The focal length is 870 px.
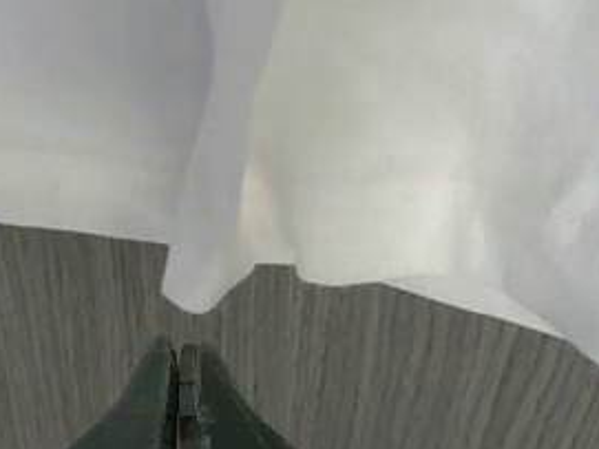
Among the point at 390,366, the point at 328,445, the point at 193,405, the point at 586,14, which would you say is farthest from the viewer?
the point at 328,445

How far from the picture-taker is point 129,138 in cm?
18.8

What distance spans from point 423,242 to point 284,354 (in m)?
0.052

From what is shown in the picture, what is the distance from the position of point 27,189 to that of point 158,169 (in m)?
0.034

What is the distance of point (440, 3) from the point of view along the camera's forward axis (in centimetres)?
15.9

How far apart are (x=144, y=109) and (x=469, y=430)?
0.365ft

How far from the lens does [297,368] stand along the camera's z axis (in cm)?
21.8

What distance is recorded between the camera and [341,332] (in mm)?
209

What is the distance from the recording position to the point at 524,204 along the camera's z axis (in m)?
0.164

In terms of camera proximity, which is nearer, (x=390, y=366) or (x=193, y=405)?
(x=193, y=405)

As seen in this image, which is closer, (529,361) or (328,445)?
(529,361)

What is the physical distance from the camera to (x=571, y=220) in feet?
0.507

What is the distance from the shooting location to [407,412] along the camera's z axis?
0.719 feet

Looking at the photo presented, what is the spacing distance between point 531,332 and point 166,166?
0.290ft

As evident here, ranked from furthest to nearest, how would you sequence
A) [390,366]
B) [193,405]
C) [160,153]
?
[390,366]
[160,153]
[193,405]

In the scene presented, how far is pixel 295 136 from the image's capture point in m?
0.178

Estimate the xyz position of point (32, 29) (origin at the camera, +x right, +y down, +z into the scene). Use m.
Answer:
(-0.056, -0.041, 0.178)

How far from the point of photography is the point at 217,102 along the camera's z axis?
6.73 inches

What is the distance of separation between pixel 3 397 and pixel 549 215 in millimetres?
170

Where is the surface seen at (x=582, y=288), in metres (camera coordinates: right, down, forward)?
(0.048, 0.011, 0.155)

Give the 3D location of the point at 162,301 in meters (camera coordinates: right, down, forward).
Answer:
(-0.035, 0.019, 0.215)

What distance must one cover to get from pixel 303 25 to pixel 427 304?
71mm
